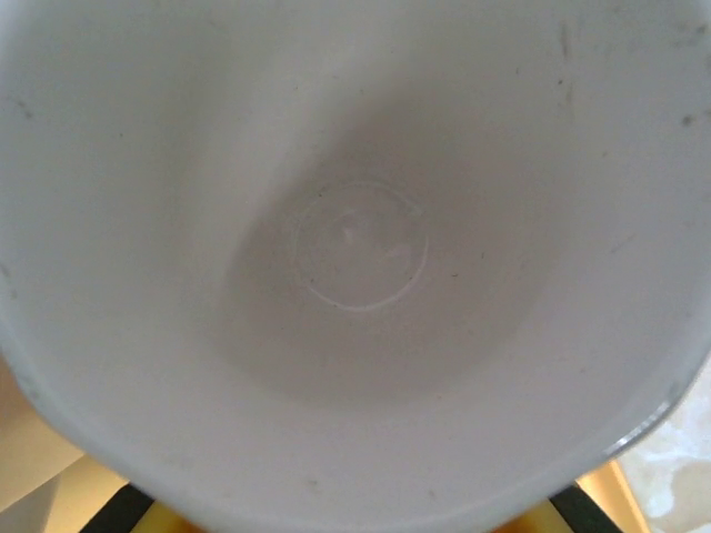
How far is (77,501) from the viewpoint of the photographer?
159 millimetres

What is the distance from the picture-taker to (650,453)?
0.17 metres
